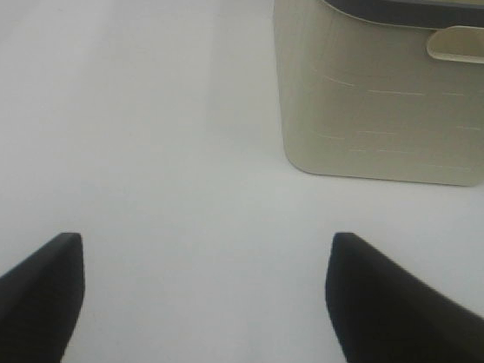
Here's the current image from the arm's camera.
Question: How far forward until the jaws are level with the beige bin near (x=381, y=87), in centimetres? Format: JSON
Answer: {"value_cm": 24.0}

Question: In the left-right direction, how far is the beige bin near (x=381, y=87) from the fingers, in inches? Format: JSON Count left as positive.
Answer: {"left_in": -5.7}

